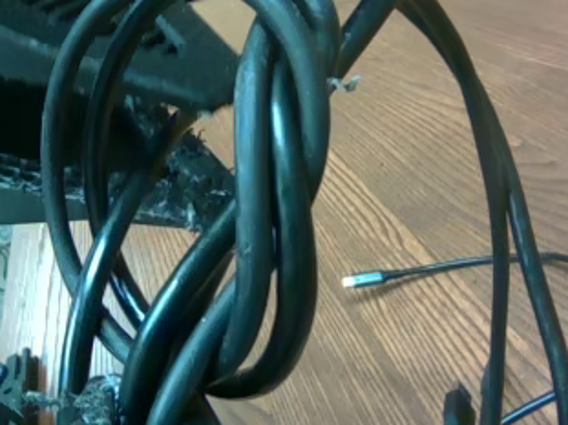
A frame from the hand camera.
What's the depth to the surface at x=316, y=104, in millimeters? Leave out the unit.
78
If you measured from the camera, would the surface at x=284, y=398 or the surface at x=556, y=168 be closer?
surface at x=284, y=398
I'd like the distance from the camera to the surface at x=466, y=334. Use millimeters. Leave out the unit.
422
